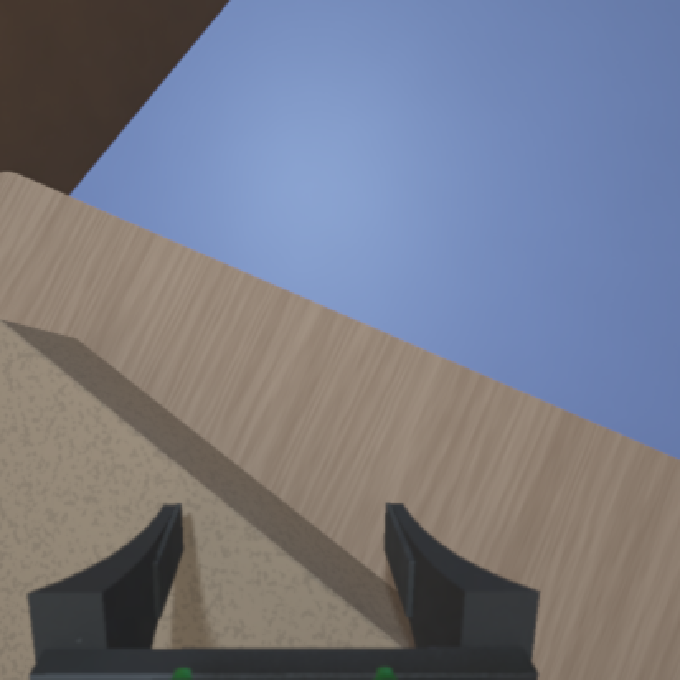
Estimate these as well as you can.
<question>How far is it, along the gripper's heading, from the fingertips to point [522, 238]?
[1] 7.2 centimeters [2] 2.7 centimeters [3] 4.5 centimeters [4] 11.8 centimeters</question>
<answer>[1]</answer>
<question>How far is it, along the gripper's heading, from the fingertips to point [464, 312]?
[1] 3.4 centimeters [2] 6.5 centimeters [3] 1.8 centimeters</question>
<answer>[2]</answer>
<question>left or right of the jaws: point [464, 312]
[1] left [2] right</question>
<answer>[2]</answer>
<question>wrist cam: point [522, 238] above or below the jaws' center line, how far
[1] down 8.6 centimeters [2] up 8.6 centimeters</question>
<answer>[2]</answer>
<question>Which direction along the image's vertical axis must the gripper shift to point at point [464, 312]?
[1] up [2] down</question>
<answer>[1]</answer>
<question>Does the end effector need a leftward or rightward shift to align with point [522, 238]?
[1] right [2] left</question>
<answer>[1]</answer>
